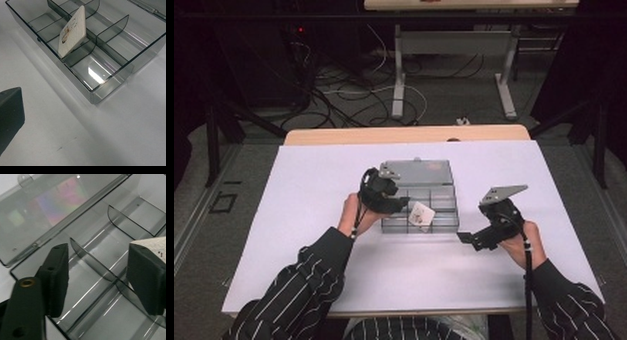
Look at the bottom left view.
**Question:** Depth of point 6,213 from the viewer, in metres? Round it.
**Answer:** Point 6,213 sits about 0.21 metres away.

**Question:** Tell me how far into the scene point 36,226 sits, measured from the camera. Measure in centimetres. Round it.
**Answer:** Somewhere near 20 centimetres.

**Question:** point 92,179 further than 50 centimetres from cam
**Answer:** No.

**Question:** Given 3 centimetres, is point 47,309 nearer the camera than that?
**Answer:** No.

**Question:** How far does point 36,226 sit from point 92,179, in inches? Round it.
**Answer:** The distance is about 4 inches.

